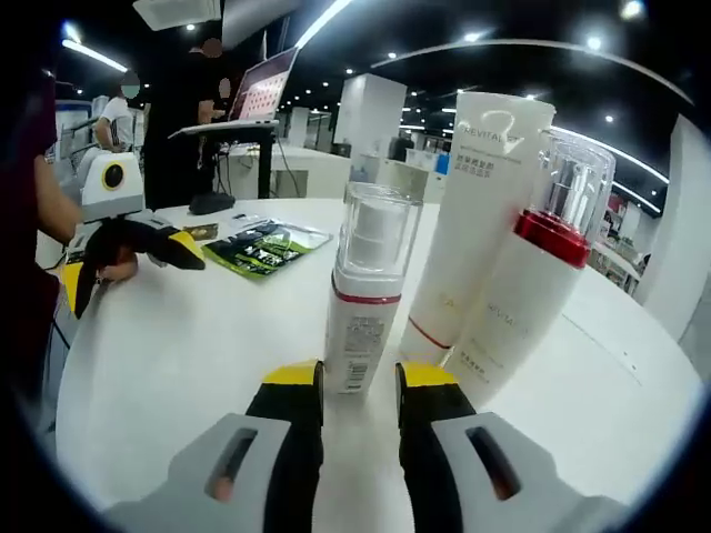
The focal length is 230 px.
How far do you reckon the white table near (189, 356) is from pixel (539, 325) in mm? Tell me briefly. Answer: Estimated: 211 mm.
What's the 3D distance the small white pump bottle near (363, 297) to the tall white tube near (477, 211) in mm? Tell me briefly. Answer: About 73 mm, straight-line.
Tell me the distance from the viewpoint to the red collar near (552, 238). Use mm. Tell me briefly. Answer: Around 67 mm.
